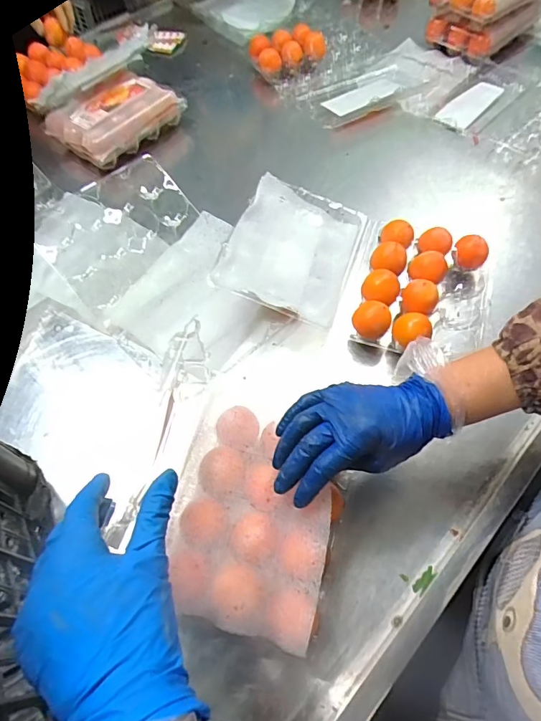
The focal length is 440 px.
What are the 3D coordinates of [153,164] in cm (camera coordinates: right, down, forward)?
(-15.2, -25.5, 57.0)

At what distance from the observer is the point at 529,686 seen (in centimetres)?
27.3

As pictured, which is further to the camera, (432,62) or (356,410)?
(432,62)

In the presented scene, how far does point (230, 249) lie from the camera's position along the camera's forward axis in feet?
1.639

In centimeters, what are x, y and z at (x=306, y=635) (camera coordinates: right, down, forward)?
(2.6, 20.3, 32.3)

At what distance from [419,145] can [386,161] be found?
64 millimetres

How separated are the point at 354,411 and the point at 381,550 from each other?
161 mm

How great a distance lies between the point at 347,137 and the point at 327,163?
0.059 meters

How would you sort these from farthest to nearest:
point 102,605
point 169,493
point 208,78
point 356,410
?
point 208,78 → point 356,410 → point 169,493 → point 102,605

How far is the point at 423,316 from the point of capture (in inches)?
18.86

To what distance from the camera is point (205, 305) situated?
1.720 feet

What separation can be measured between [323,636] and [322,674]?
0.087 ft

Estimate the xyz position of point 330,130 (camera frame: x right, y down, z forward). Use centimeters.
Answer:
(9.2, -35.6, 67.8)

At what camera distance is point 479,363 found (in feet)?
1.170

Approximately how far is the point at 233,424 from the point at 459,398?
19.4cm

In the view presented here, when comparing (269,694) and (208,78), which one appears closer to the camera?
(269,694)

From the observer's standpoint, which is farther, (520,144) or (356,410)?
(520,144)

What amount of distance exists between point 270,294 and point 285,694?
370 mm

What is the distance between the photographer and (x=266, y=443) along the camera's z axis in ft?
1.295

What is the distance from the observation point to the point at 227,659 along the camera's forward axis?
0.367 m

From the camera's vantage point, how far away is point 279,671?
36.1 cm

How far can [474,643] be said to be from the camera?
376mm

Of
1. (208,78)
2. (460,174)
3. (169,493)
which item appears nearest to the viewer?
(169,493)
